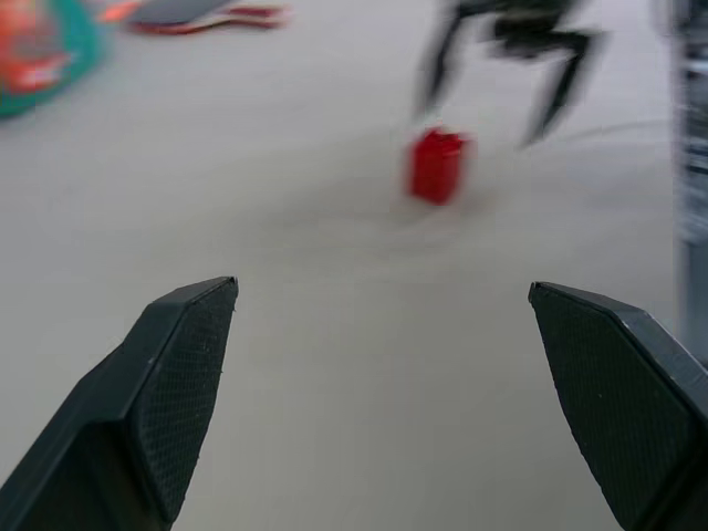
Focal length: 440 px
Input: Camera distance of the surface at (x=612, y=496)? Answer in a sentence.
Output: Measured from the camera, the surface at (x=612, y=496) is 7.0 cm away.
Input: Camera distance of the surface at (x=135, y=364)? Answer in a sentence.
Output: Measured from the camera, the surface at (x=135, y=364) is 6.2 cm away.
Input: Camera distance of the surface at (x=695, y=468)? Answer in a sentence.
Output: Measured from the camera, the surface at (x=695, y=468) is 5.7 cm away.
